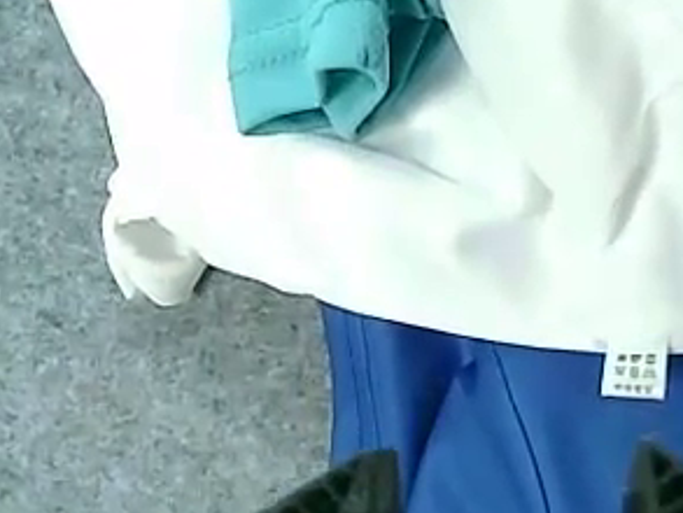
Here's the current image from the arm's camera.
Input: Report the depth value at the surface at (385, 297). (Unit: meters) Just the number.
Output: 0.238
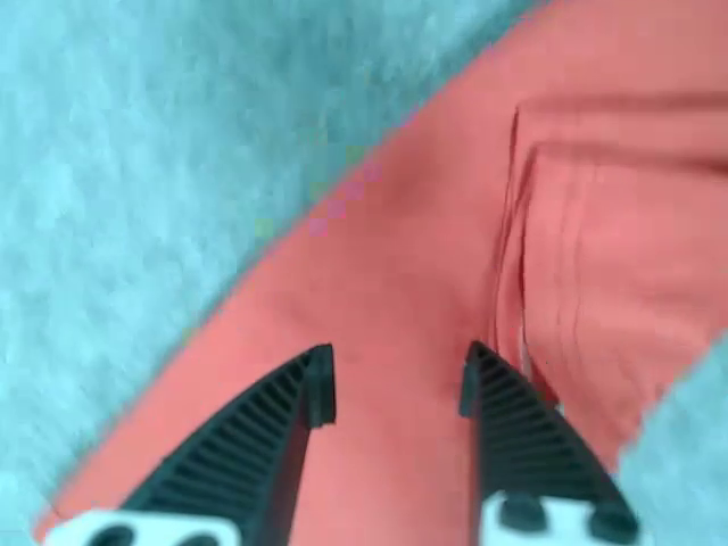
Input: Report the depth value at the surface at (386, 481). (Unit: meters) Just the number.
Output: 0.210
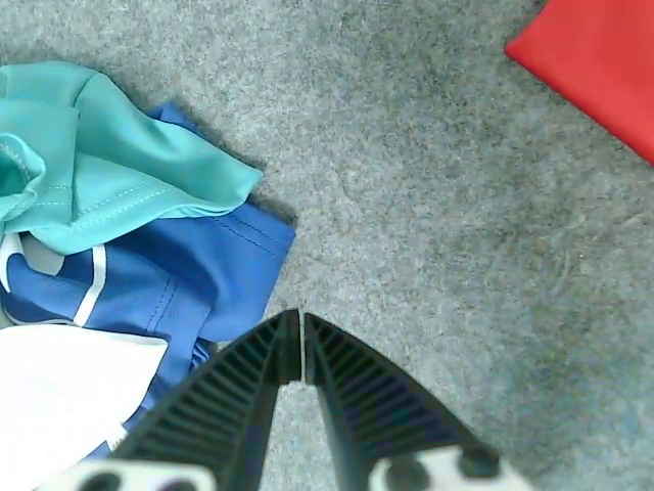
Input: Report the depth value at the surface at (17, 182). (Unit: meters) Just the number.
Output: 0.178
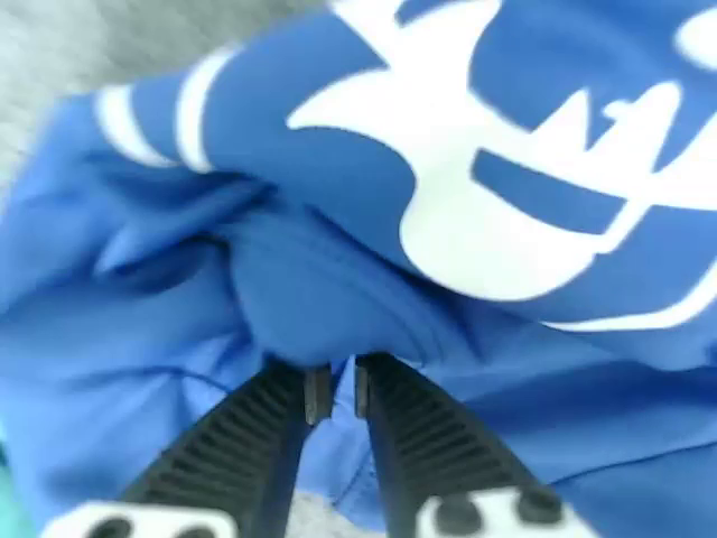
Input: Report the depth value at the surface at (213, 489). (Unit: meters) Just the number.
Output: 0.084
